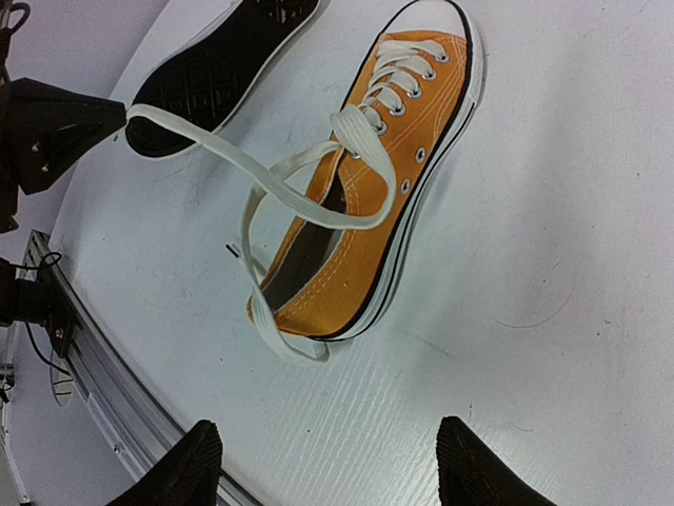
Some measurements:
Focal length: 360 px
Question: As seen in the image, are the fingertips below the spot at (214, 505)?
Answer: No.

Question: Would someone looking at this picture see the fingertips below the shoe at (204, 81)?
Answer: Yes.

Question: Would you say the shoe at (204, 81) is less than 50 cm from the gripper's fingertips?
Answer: Yes.

